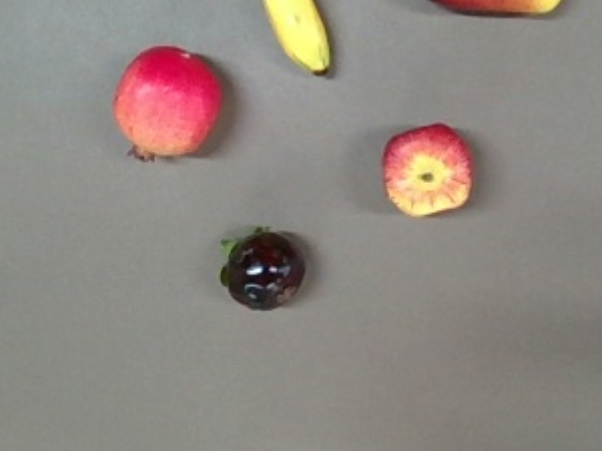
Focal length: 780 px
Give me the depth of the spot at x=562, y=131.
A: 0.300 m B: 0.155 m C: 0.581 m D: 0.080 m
C: 0.581 m
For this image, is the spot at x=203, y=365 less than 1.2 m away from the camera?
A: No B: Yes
B: Yes
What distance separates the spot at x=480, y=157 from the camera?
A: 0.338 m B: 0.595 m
B: 0.595 m
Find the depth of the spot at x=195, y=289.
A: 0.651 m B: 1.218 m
A: 0.651 m
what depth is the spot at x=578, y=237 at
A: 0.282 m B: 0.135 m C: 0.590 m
C: 0.590 m
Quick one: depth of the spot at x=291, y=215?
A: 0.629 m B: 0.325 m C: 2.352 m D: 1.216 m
A: 0.629 m
